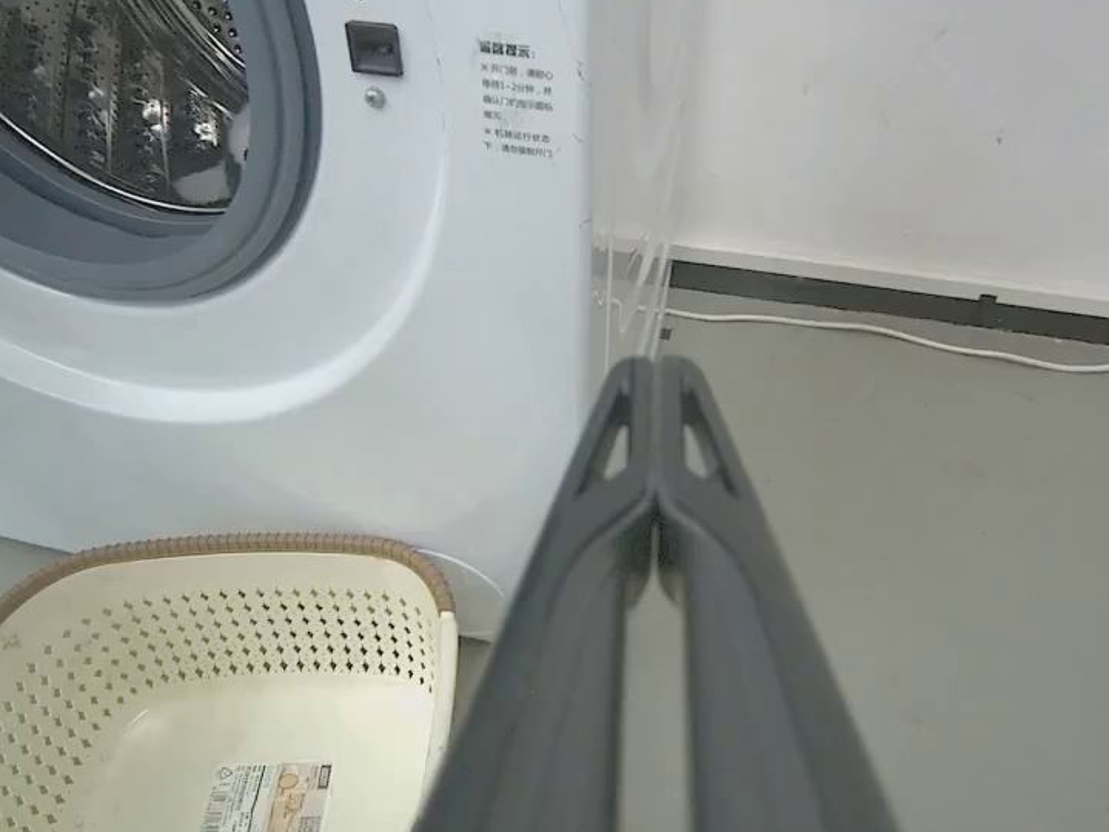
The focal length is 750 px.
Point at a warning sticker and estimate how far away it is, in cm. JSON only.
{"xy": [267, 798], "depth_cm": 51.2}
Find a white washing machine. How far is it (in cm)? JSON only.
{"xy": [179, 120], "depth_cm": 63.4}
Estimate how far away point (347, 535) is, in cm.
51.7
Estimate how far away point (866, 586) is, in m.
0.68
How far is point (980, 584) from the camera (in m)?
0.68
